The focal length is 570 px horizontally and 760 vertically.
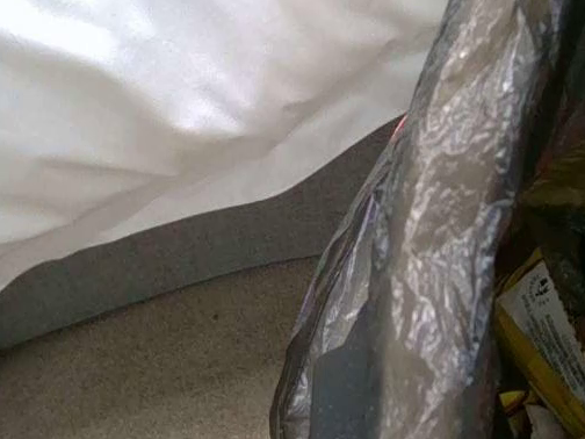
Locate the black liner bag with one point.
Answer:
[441,250]

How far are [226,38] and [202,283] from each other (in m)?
0.383

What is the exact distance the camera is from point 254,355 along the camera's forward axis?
64.1cm

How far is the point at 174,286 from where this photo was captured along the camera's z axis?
729 millimetres

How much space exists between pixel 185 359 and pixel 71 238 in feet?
0.688

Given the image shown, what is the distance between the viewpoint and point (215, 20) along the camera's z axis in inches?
14.50

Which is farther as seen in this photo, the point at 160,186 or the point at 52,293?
the point at 52,293

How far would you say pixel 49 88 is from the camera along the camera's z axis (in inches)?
15.21

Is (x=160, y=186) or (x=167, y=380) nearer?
(x=160, y=186)

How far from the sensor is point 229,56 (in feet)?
1.242

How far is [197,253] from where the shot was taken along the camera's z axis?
27.65 inches

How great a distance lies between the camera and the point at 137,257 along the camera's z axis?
2.298 ft

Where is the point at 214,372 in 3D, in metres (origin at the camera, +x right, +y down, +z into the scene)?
(-0.088, 0.130, 0.644)

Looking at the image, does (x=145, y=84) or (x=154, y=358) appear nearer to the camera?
(x=145, y=84)

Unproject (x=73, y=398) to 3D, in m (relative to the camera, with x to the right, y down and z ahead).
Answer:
(-0.256, 0.159, 0.679)

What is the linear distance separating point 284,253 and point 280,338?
0.313ft

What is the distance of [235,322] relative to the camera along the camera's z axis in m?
0.675

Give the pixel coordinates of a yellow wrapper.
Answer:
(564,337)

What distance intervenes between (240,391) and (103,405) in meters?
0.167
